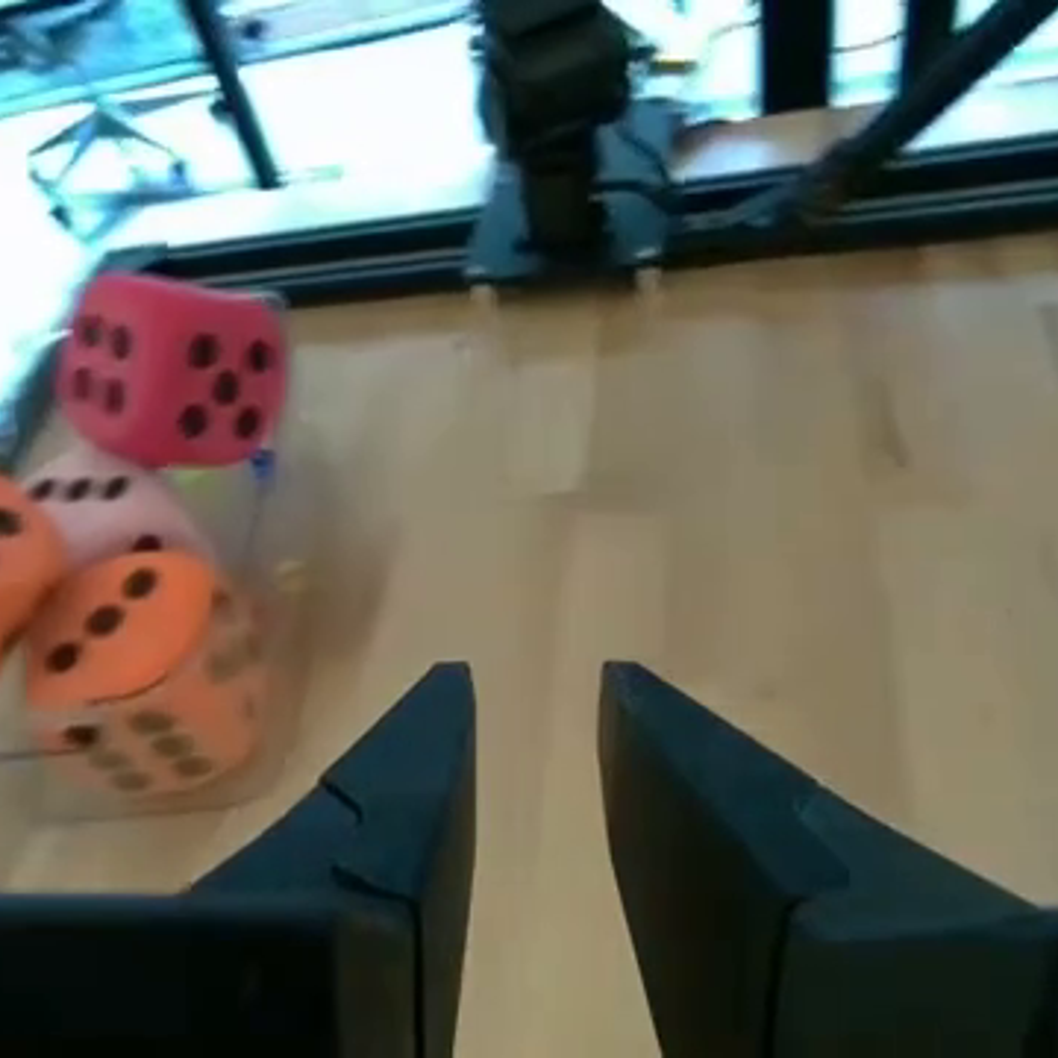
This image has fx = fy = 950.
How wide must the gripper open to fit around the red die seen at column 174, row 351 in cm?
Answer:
10.7 cm
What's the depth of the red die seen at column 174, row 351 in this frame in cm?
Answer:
43.4 cm
